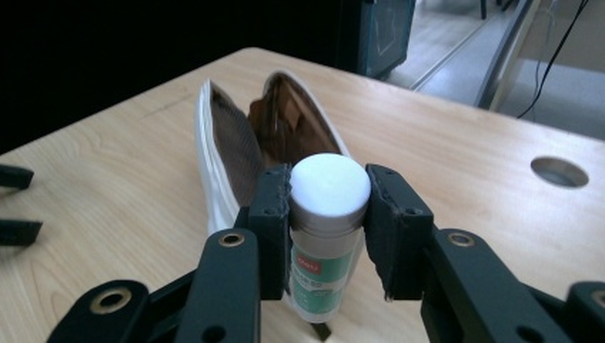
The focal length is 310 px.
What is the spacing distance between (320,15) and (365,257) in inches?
52.57

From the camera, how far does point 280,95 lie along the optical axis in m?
0.306

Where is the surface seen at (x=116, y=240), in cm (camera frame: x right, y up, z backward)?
(-17.0, -6.4, -28.3)

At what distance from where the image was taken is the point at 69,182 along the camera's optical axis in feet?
1.142

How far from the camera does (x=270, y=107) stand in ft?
1.112

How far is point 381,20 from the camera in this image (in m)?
1.547

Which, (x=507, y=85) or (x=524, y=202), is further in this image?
(x=507, y=85)

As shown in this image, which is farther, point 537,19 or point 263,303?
point 537,19

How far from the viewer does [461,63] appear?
6.662ft

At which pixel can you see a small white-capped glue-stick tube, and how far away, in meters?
[324,215], 0.086 meters

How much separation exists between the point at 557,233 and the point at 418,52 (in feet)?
7.283

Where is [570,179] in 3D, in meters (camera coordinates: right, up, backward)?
(0.279, -0.009, -0.321)

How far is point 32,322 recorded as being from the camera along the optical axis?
23.1cm

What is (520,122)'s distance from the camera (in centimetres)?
39.2

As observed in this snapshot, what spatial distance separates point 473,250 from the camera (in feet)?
0.214

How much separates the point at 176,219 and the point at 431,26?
9.458 feet

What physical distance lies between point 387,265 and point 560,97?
6.645 feet

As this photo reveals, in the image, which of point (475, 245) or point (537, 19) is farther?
point (537, 19)
